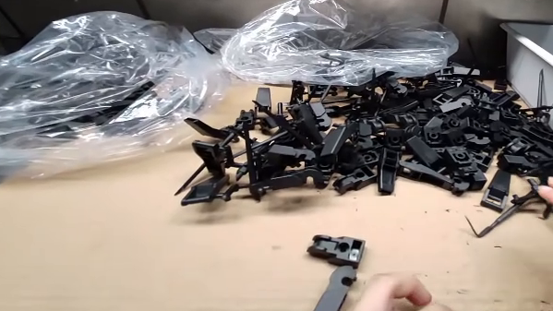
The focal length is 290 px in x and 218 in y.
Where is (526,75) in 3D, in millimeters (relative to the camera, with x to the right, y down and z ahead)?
(355, -140, 325)

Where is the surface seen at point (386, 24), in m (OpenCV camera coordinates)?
(0.163, -0.277, 0.411)

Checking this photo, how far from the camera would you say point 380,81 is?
0.359 m

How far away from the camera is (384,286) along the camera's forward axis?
0.185 metres

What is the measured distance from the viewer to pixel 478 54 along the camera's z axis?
0.492 metres

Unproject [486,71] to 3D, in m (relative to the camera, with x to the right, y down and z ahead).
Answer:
(0.426, -0.214, 0.492)

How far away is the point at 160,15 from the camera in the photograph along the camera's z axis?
58.2cm

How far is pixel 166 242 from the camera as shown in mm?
299

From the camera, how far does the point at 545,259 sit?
208 mm

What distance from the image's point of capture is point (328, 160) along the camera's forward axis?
308 mm

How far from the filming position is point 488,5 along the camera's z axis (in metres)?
0.426

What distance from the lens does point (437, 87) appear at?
337mm
